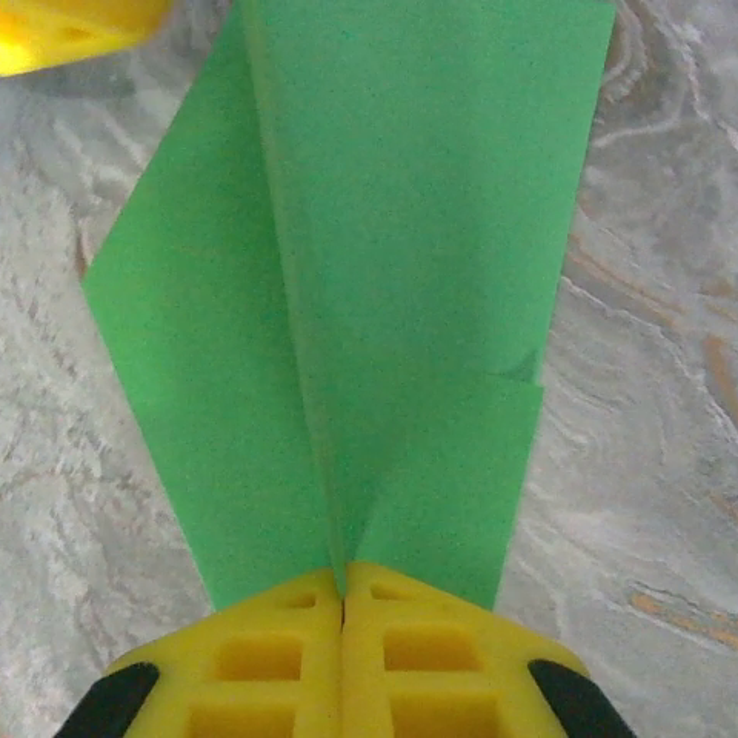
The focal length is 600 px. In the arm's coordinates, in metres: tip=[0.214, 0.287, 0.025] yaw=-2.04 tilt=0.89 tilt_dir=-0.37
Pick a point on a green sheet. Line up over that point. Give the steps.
Green sheet: at (322, 280)
Spot straight below the gripper: (349, 601)
Error right in the image ≈ -0.004 m
Error up in the image ≈ 0.061 m
Image right, in the arm's axes = (cos(yaw), sin(yaw)) = (cos(-2.04), sin(-2.04)) = (-0.452, -0.892)
Image up, in the arm's axes = (-sin(yaw), cos(yaw)) = (0.892, -0.452)
Move = error right * image right + error up * image up = -0.004 * (-0.452, -0.892) + 0.061 * (0.892, -0.452) = (0.056, -0.024) m
Target = tip + move = (0.214, 0.287) + (0.056, -0.024) = (0.270, 0.263) m
Distance to move = sqrt(0.056^2 + (-0.024)^2) = 0.061 m
Lined up before moving (within 0.02 m)? 0.061 >= 0.02, so no
